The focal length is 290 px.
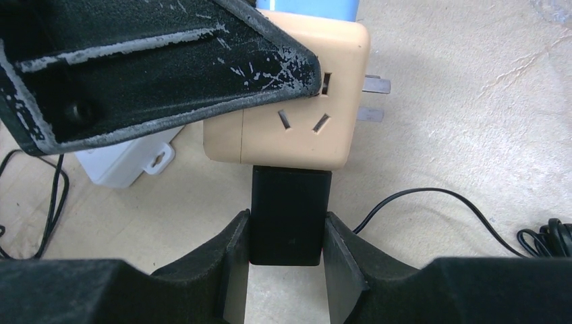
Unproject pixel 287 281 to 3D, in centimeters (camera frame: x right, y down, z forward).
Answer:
(-0.2, 7.2, 18.2)

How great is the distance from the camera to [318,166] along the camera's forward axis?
114 mm

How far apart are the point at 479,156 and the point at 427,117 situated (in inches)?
1.44

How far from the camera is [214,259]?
0.085m

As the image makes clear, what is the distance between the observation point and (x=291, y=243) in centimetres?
13.0

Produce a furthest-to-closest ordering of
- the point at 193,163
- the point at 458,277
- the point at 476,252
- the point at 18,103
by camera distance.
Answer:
1. the point at 193,163
2. the point at 476,252
3. the point at 18,103
4. the point at 458,277

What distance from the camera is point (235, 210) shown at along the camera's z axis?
20.2 centimetres

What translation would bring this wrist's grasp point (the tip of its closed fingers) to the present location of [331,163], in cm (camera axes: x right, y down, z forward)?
(1.7, -2.7, -3.6)

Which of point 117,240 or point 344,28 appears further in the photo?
point 117,240

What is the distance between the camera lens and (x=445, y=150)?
173 millimetres

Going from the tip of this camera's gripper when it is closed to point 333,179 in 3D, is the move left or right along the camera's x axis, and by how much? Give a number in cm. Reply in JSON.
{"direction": "right", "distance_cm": 2.9}

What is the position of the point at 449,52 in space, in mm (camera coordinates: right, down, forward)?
(101, -72, 185)

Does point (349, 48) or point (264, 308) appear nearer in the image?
point (349, 48)

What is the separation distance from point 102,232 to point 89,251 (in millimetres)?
18

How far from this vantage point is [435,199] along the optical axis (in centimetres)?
16.9

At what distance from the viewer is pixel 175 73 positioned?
8.6cm

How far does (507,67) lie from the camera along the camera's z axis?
173 mm

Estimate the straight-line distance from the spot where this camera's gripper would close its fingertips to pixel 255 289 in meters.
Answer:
0.068

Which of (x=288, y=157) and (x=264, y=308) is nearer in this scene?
(x=288, y=157)

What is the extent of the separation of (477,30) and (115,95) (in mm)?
206

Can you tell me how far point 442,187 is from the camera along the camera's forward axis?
0.169m

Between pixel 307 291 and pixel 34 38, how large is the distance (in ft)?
0.553

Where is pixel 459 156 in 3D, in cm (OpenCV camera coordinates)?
(9.9, -0.5, 17.0)

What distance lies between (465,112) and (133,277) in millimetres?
191

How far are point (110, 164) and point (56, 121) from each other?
142mm

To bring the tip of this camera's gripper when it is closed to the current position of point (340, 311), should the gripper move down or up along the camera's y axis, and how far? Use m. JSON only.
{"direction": "down", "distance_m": 0.019}

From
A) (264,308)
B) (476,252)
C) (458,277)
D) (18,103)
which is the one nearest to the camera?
(458,277)
